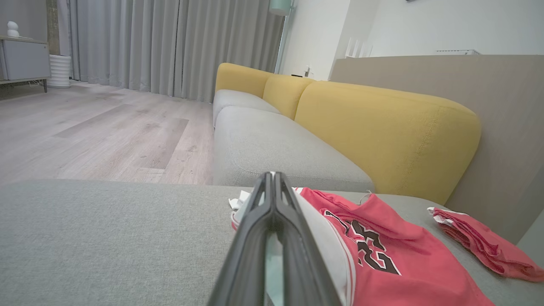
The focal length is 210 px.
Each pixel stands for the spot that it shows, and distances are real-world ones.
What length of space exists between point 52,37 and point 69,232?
10.619ft

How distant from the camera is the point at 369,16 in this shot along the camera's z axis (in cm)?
171.2

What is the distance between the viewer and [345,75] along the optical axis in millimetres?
1655

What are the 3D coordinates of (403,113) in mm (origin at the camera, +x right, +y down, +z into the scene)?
(493, -184, 767)

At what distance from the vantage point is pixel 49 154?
40.49 inches

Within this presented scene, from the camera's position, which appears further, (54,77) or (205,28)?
(205,28)

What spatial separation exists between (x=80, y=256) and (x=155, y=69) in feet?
11.700

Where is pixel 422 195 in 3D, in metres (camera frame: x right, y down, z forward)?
(0.567, 0.126, 0.769)

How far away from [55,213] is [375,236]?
18.34 inches

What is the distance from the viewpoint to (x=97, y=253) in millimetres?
227

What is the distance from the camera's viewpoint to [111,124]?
1.622 m

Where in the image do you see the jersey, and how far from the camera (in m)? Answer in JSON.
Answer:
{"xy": [404, 238], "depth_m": 0.334}

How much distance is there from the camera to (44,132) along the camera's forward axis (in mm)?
1233

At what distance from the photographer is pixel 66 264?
0.207m

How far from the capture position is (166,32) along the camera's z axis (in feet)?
9.584

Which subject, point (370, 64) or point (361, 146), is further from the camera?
point (370, 64)

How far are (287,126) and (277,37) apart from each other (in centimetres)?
277.9
